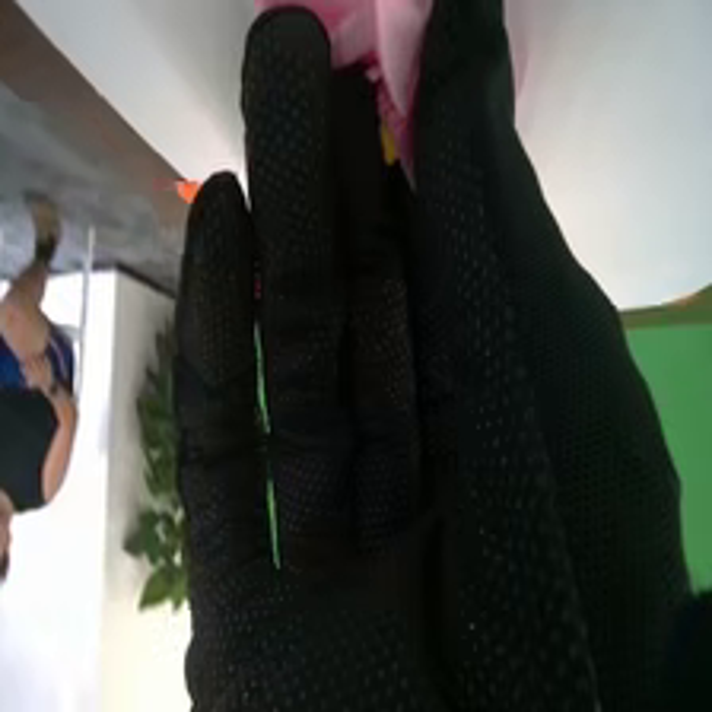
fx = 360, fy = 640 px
The spot at (68, 386) and the spot at (201, 166): which is further from the camera?
A) the spot at (201, 166) B) the spot at (68, 386)
B

Estimate the camera's range to the spot at (157, 351).
A) 1.4 metres B) 2.8 metres
B

What's the camera depth reading for the spot at (119, 443)?
A) 0.7 metres B) 1.3 metres C) 2.5 metres
C

